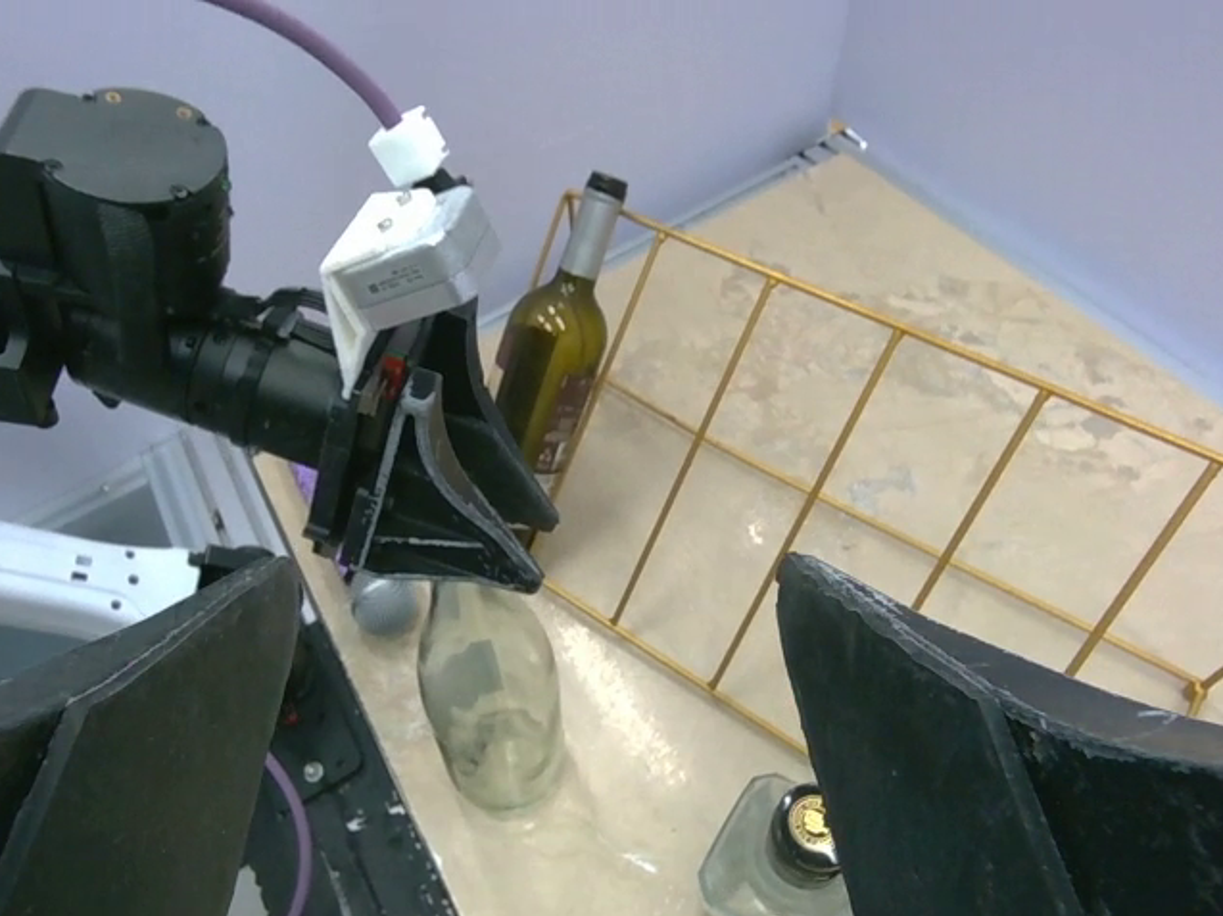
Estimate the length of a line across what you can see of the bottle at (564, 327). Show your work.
True size: about 6.8 cm
Edges: (513, 310), (606, 341)
Size in the image = sqrt((606 - 513)^2 + (341 - 310)^2) = 98 px
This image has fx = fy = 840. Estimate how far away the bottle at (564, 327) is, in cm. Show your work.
Depth = focal length * true size / size in the image = 840 * 6.8 / 98 = 58.3 cm
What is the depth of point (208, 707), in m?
0.108
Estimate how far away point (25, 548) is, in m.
0.484
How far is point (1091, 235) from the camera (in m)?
0.725
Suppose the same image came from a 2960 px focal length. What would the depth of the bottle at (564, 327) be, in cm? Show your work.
Depth = focal length * true size / size in the image = 2960 * 6.8 / 98 = 205.4 cm
